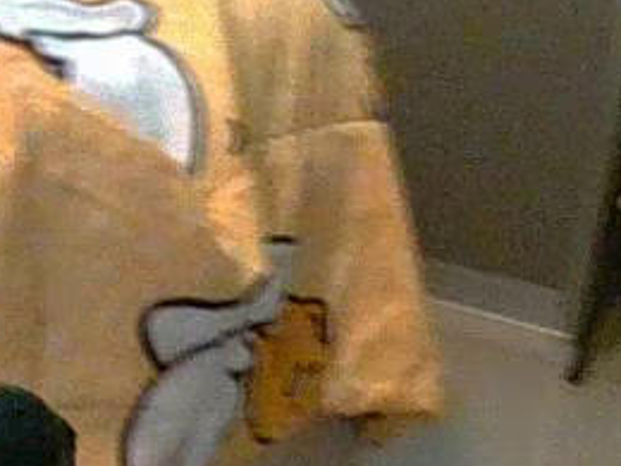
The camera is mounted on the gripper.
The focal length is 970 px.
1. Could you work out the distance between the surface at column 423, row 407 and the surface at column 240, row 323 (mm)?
295 millimetres.
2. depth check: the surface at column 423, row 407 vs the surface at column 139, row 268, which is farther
The surface at column 423, row 407.
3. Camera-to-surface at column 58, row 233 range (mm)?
460 millimetres.
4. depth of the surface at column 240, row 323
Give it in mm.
534 millimetres.
